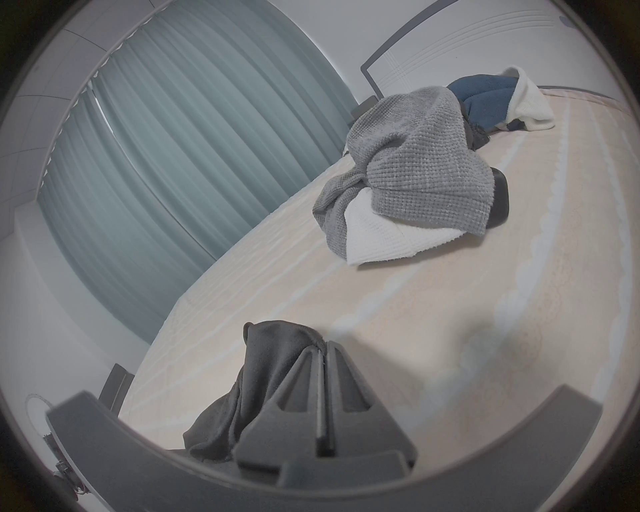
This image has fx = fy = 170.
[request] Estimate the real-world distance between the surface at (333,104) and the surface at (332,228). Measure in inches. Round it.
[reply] 59 in
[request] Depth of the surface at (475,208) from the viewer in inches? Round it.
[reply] 3 in
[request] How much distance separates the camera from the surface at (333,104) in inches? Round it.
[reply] 44 in
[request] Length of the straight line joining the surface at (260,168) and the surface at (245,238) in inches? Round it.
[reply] 27 in
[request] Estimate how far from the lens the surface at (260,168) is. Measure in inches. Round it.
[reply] 46 in
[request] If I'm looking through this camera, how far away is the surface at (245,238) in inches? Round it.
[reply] 32 in
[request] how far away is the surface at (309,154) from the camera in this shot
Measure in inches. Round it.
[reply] 49 in
